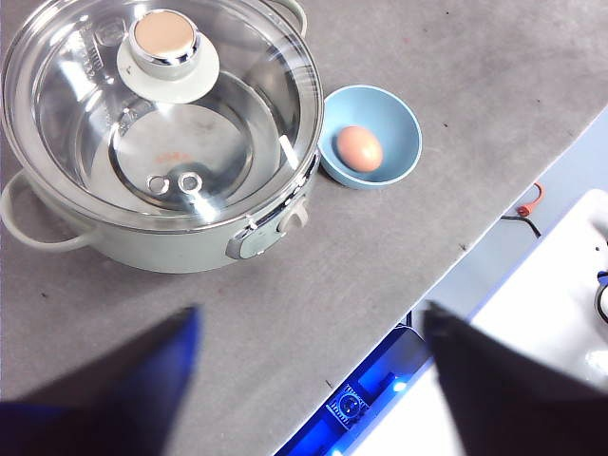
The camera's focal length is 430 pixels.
**With image rows numbered from the top starting at zero, is the row number of the lid smaller than that of the pale-green steamer? Answer in JSON.**
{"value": "yes"}

**Moving sideways, through which edge could the pale-green steamer leave the frame after the shorter trip: right or left? Answer in JSON.**
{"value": "left"}

**Scanning the image from right to left, is the pale-green steamer passed before the lid? Answer in JSON.**
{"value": "no"}

**To avoid crossing, the arm entering from the image's right edge should take which object, the lid or the brown egg seen at <360, 148>? Answer in JSON.**
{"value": "the brown egg"}

